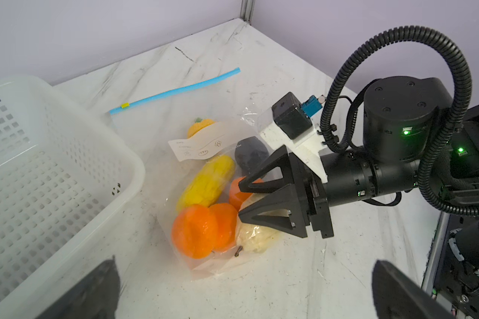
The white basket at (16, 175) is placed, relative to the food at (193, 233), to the left in this shot.
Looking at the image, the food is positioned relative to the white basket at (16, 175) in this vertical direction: down.
